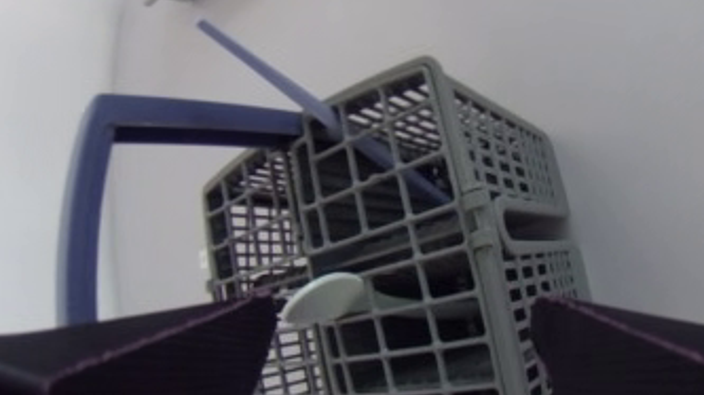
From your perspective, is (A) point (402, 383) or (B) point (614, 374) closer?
(B) point (614, 374)

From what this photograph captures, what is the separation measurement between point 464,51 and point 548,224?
0.12 metres

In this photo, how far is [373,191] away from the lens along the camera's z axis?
17.1 cm

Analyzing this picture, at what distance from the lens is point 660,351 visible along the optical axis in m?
0.06

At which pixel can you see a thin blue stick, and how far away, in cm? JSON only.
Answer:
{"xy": [318, 108], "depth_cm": 17.6}

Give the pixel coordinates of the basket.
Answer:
(434, 368)

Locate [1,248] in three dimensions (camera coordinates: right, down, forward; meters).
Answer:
(-0.488, 0.072, 0.531)

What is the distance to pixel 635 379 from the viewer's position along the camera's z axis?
0.205 ft

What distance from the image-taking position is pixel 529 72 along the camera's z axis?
252 mm

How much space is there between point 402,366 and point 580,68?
181 millimetres

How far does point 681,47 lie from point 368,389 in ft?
0.72

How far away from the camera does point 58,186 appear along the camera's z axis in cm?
62.1

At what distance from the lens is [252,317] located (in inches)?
3.78

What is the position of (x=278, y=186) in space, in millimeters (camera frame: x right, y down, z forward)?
(-34, -5, 215)

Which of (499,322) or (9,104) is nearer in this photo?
(499,322)

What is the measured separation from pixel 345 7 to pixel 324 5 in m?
0.03

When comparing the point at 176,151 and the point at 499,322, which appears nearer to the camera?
the point at 499,322

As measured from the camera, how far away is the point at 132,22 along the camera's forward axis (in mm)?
694

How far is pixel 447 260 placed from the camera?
149 millimetres
